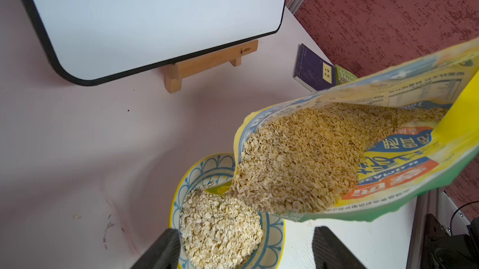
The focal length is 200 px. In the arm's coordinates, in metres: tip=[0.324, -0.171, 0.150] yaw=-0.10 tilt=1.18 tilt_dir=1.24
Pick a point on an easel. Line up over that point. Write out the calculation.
Easel: at (210, 63)
Where the gripper would land: (190, 256)
Gap right in the picture: about -0.013 m (measured parallel to the ground, though from here the point appears right of the landing spot)
Gap up in the picture: about 0.223 m
Picture right, in the arm's axes = (cos(yaw), sin(yaw)) = (cos(-0.10), sin(-0.10)) = (0.995, -0.100)
Picture up, in the arm's axes = (-sin(yaw), cos(yaw)) = (0.100, 0.995)
Move = gap right * picture right + gap up * picture up = -0.013 * (0.995, -0.100) + 0.223 * (0.100, 0.995) = (0.009, 0.223) m
Goal = tip + move = (0.324, -0.171) + (0.009, 0.223) = (0.333, 0.052) m
Length of the move = sqrt(0.009^2 + 0.223^2) = 0.223 m
Lined up to begin with (within 0.02 m)? 0.223 >= 0.02, so no
